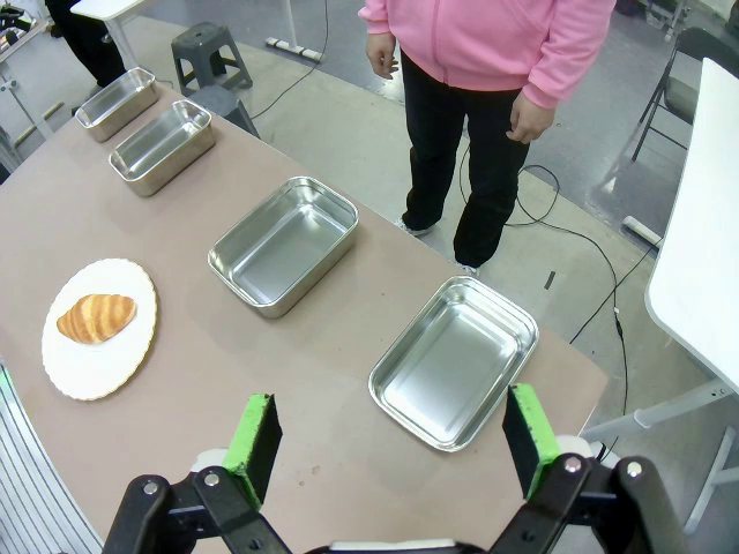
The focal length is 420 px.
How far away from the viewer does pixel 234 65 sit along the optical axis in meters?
2.161

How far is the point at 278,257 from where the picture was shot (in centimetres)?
56.3

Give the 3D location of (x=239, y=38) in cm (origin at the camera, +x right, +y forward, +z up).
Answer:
(-92.7, 249.1, 176.0)

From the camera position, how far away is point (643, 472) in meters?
0.080

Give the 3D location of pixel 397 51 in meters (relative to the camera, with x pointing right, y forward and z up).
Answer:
(0.164, 2.180, 1.384)

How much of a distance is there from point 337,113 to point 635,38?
268.2 cm

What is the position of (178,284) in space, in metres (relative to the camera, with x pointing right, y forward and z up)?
(-0.273, 0.551, 0.002)

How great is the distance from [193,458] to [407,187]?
1.535 m

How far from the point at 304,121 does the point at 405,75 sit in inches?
46.76

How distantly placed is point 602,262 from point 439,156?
885 millimetres

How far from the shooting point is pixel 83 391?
46.4 centimetres

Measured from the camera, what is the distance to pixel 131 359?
48.6cm

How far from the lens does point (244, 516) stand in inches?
3.23

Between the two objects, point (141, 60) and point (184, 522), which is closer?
point (184, 522)

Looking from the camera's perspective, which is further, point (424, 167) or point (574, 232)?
point (574, 232)

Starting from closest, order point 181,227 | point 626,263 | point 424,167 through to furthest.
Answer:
point 181,227
point 424,167
point 626,263

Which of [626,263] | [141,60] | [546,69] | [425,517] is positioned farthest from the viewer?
[141,60]

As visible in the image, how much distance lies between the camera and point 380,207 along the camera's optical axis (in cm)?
174.5

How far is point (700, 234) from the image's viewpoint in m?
0.578

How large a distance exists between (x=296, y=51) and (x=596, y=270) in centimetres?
211.2

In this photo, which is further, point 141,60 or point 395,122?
point 141,60

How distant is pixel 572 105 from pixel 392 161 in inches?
45.92

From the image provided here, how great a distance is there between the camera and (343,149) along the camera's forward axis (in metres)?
1.917
